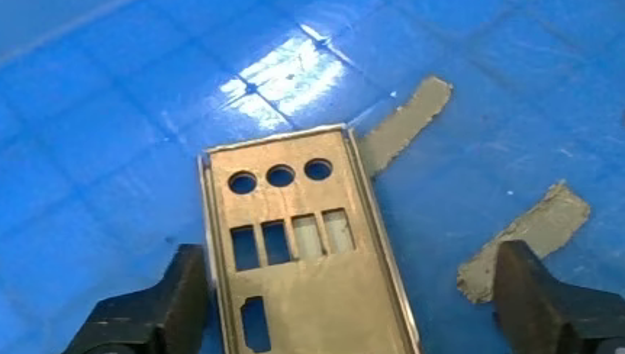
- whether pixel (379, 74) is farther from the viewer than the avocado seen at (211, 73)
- I don't see the avocado anywhere in the frame.
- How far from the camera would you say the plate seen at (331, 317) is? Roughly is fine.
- I'd say 6 inches.
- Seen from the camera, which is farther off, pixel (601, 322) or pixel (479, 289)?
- That's pixel (479, 289).
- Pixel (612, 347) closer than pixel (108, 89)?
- yes
